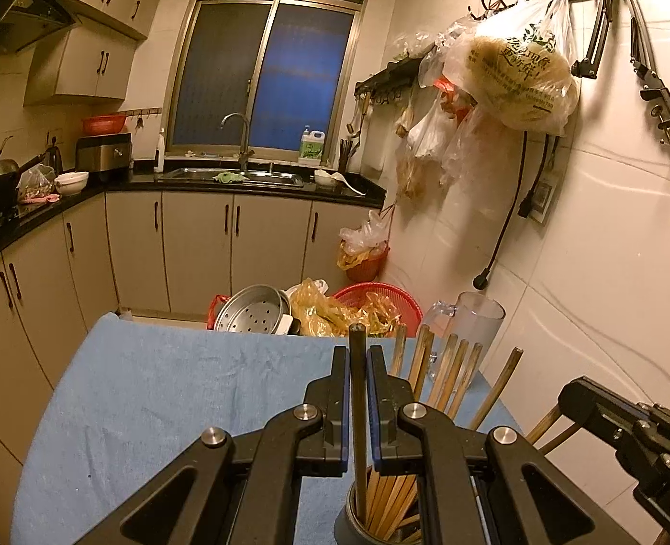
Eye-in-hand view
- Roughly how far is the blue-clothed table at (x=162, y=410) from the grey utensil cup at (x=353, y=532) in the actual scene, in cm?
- Approx. 27.2 cm
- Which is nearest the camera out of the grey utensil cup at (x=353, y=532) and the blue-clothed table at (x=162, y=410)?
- The grey utensil cup
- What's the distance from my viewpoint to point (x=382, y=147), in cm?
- Approx. 138.4 cm
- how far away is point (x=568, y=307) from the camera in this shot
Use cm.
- Approx. 40.3 cm
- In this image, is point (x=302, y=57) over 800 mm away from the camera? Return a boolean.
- True
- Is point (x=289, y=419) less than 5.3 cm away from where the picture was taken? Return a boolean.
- False
